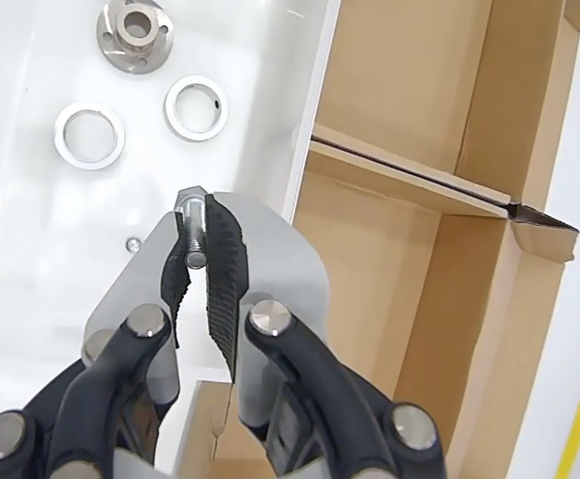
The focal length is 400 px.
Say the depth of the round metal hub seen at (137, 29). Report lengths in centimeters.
Approx. 27.3 centimeters.
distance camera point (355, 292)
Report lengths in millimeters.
Approx. 394 millimeters.
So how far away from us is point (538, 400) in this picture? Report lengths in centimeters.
Approx. 162.2 centimeters.
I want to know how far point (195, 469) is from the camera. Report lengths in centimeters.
Approx. 30.0 centimeters.
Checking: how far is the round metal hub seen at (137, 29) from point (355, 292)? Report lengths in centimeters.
Approx. 29.0 centimeters.
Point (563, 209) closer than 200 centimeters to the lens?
Yes.
